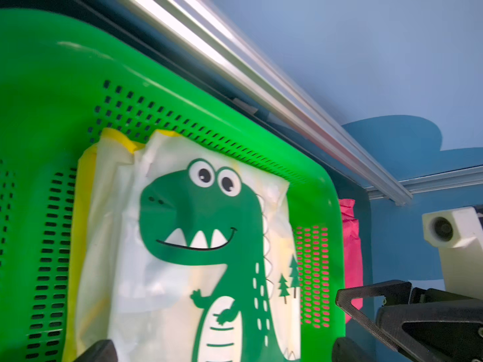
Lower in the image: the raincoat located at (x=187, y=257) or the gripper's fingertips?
the gripper's fingertips
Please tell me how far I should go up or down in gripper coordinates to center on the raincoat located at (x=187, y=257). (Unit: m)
down by 0.024
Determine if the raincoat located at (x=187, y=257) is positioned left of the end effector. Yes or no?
yes
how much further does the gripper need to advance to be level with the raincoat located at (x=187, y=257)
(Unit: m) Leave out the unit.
0.076
